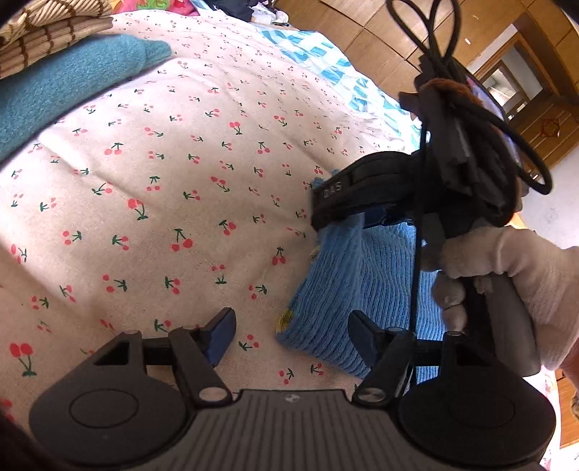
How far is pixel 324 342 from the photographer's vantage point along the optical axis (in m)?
0.163

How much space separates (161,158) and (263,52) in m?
0.418

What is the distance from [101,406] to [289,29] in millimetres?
1258

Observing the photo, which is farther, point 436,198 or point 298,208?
point 298,208

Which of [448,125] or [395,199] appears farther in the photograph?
[395,199]

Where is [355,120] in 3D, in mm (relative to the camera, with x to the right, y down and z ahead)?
(132, -269, 502)

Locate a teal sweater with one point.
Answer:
[65,83]

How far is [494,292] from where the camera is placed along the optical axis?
0.111 m

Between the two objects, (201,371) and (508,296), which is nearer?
(201,371)

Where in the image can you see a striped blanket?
[43,36]

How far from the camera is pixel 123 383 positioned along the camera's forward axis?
0.055m

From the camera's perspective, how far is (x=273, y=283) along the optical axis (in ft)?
0.613

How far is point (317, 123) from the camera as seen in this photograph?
373 mm

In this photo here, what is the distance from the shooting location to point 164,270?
140mm

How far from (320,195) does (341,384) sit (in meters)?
0.140

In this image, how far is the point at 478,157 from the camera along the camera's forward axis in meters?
0.097

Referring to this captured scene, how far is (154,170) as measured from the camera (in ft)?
0.569

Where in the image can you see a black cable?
[470,108]

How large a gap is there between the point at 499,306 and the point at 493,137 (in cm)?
8.4

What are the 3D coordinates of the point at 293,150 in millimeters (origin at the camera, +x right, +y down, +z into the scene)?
(2, -114, 293)
